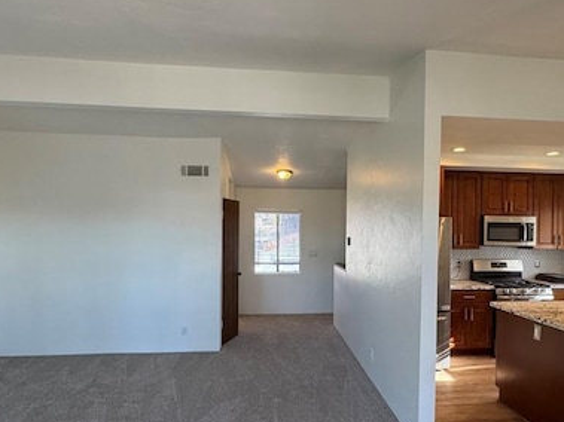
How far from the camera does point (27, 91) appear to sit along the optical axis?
3.43m

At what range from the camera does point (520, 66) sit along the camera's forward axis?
297 cm

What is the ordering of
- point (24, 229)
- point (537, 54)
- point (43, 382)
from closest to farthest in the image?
point (537, 54) < point (43, 382) < point (24, 229)

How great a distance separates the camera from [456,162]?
525 centimetres

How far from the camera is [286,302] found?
7.91 meters

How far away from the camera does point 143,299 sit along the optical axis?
17.3ft

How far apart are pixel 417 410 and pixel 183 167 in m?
3.86

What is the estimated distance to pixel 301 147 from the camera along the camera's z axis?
5.67m

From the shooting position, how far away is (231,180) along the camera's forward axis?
7.08 m

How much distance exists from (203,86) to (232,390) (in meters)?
2.74

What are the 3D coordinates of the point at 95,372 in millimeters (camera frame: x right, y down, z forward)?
(-1958, 1732, 4570)

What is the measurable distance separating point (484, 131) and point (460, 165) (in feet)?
6.63

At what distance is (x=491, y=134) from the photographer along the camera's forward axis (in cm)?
345

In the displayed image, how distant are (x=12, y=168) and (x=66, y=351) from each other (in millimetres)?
2247

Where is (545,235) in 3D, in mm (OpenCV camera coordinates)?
(3568, 338, 5431)

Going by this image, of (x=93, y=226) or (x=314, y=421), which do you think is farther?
(x=93, y=226)

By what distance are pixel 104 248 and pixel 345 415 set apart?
11.5 ft

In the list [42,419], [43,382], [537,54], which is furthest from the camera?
[43,382]

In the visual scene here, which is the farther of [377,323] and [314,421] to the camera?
[377,323]

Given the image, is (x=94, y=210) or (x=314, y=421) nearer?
(x=314, y=421)

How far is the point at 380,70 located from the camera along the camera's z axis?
344 cm

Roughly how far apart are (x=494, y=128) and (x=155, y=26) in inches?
99.7

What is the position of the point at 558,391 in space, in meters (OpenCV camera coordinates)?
(1.98, 1.30, 2.79)
